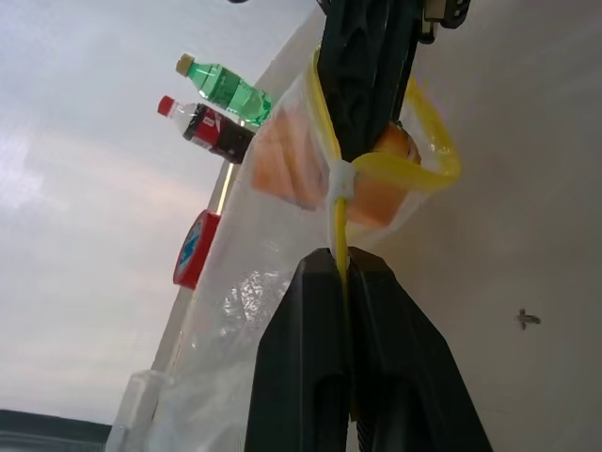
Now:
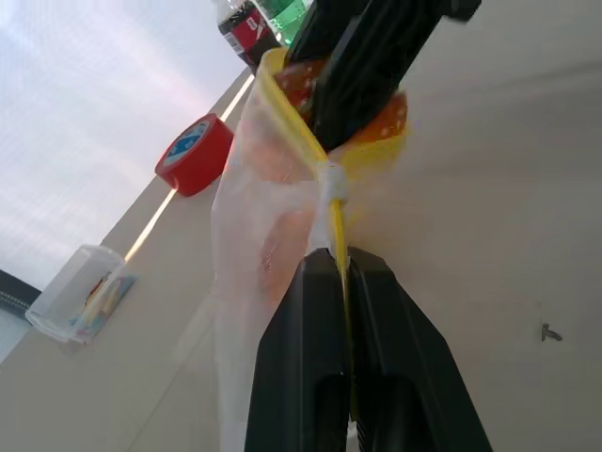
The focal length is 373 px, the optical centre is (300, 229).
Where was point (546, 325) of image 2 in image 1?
[522, 310]
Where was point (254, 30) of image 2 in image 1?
[213, 126]
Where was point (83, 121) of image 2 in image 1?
[108, 260]
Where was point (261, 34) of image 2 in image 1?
[221, 126]
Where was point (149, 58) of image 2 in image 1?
[144, 183]
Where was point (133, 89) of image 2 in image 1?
[140, 214]
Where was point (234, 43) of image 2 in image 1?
[201, 143]
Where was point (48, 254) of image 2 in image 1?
[116, 391]
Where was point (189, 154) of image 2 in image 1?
[194, 254]
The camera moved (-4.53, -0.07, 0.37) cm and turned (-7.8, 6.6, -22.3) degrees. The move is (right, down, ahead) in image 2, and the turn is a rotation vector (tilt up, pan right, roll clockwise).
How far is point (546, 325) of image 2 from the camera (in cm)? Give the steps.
Match in image 1: (522, 310)
Lens distortion: small
Corrected for the turn = (522, 310) rotated by (7.8, -6.6, 22.3) degrees = (429, 320)
Parallax in x = 429 − 546 = -117 px
Pixels from centre = 429 − 300 = 129 px
Depth = (focal length × move right − pixels from centre × move ahead) ÷ parallax = (373 × (-4.53) − 129 × 0.37) ÷ (-117) = (-1689.69 − 47.73) ÷ (-117) = -1737.42 ÷ (-117) = 14.8 cm
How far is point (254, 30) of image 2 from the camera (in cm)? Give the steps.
Match in image 1: (213, 126)
Lens distortion: small
Corrected for the turn = (213, 126) rotated by (7.8, -6.6, 22.3) degrees = (222, 29)
Parallax in x = 222 − 254 = -32 px
Pixels from centre = 222 − 300 = -78 px
Depth = (focal length × move right − pixels from centre × move ahead) ÷ parallax = (373 × (-4.53) − (-78) × 0.37) ÷ (-32) = (-1689.69 − (-28.86)) ÷ (-32) = -1660.83 ÷ (-32) = 51.9 cm
